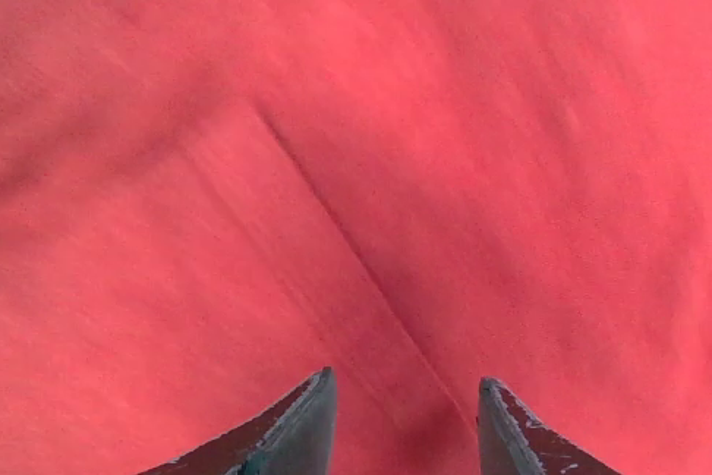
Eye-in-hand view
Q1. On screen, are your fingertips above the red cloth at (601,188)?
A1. no

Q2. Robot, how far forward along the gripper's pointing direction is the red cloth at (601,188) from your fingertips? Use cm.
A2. 8.4

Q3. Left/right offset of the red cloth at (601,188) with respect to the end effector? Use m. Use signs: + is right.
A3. +0.066

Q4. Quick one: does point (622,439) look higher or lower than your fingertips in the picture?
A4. lower

